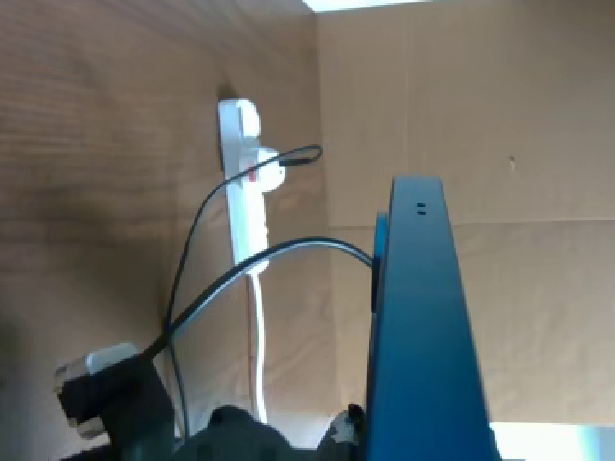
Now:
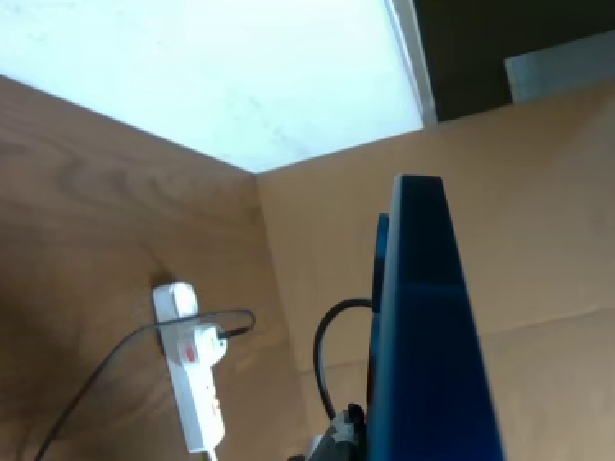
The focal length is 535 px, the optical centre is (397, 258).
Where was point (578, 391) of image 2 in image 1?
[602, 293]
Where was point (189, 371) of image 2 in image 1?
[246, 192]
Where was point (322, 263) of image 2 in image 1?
[371, 121]
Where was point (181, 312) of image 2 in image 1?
[245, 130]
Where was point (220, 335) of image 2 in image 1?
[281, 162]
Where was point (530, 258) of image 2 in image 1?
[587, 153]
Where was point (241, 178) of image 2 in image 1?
[304, 13]
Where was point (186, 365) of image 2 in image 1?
[245, 184]
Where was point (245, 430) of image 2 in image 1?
[281, 268]
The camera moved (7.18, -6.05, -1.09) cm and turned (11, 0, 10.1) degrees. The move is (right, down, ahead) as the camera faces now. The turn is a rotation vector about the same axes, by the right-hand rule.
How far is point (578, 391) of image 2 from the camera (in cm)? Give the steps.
Match in image 1: (602, 293)
Lens distortion: small
Without the rotation = (602, 293) rotated by (-11, 0, -10.1) degrees = (619, 360)
Shift in x = 619 - 578 = 41 px
Pixels from centre = 619 - 397 = 222 px
Depth = (focal length · move right - pixels from centre · move ahead) / shift = (535 · 7.18 - 222 · (-1.09)) / 41 = (3841.3 - (-241.98)) / 41 = 4083.28 / 41 = 99.6 cm
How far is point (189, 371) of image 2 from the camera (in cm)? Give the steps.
Match in image 1: (246, 192)
Lens distortion: small
Without the rotation = (246, 192) rotated by (-11, 0, -10.1) degrees = (246, 322)
Shift in x = 246 - 189 = 57 px
Pixels from centre = 246 - 397 = -151 px
Depth = (focal length · move right - pixels from centre · move ahead) / shift = (535 · 7.18 - (-151) · (-1.09)) / 57 = (3841.3 - 164.59) / 57 = 3676.71 / 57 = 64.5 cm
